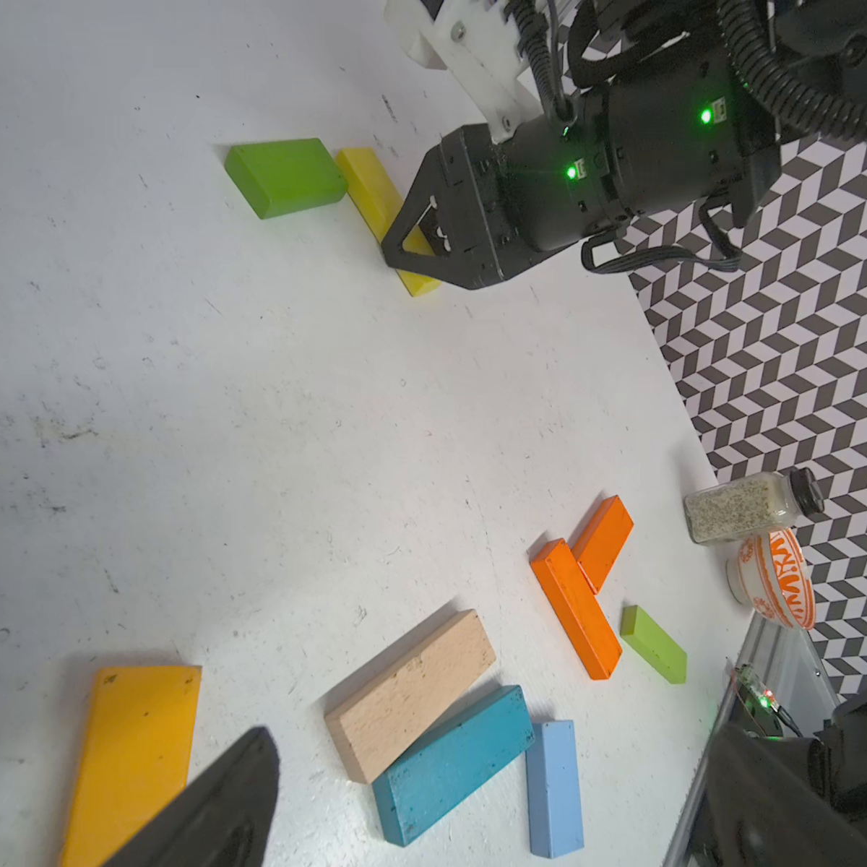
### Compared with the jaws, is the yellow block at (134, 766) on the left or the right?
left

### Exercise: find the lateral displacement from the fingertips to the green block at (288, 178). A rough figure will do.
left 10 cm

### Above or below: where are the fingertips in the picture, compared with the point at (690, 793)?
above

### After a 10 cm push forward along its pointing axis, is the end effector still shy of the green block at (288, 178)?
yep

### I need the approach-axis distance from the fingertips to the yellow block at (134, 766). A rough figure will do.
3 cm

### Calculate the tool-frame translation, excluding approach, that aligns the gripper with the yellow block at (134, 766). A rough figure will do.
left 10 cm, down 6 cm

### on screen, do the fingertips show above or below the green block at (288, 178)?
below

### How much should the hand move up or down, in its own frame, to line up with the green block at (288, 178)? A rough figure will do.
up 10 cm

